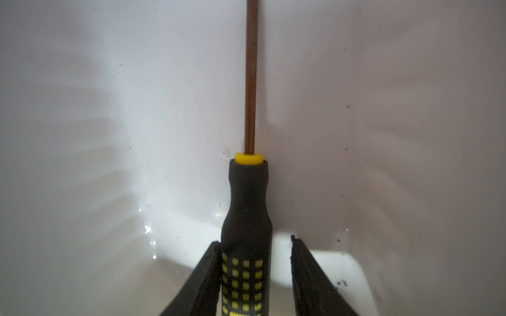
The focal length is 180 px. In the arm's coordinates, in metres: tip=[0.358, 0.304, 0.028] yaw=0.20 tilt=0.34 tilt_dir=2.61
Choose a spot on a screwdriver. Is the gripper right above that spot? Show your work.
Screwdriver: pixel (246, 231)
Going straight down, the gripper lands at: (253, 257)
Offset right in the picture ≈ -0.003 m
Offset up in the picture ≈ 0.018 m
Picture right, in the arm's axes = (cos(yaw), sin(yaw)) = (cos(0.20), sin(0.20)) = (0.980, 0.199)
Picture up, in the arm's axes = (-sin(yaw), cos(yaw)) = (-0.199, 0.980)
Move = offset right × picture right + offset up × picture up = -0.003 × (0.980, 0.199) + 0.018 × (-0.199, 0.980) = (-0.007, 0.017) m
New position = tip + move = (0.358, 0.304) + (-0.007, 0.017) = (0.351, 0.321) m
Length of the move = √((-0.007)² + 0.017²) = 0.018 m
Lined up (within 0.02 m)? 0.018 < 0.02, so yes
